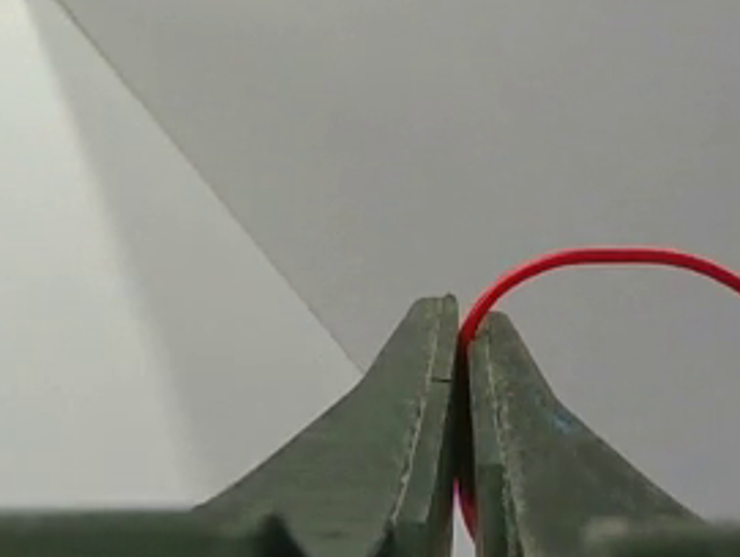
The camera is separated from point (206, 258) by 68.9 cm.
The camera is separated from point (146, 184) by 69.3 cm.
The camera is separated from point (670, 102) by 57.0 cm.
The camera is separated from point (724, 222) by 57.7 cm.
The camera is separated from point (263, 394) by 65.6 cm.
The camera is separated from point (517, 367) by 11.4 cm.
